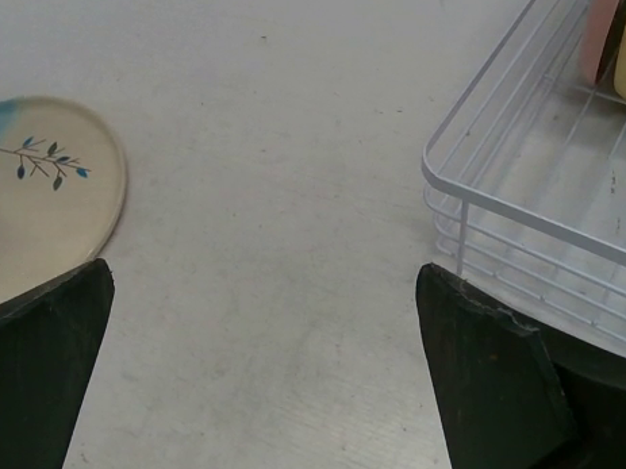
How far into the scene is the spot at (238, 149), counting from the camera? 0.431 m
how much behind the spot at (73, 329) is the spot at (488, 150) 0.295 m
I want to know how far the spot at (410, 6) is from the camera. 0.502 m
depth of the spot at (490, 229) 0.386 m
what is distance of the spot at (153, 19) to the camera 0.515 m
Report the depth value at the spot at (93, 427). 0.332 m
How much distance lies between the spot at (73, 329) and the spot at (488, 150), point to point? 0.364 m
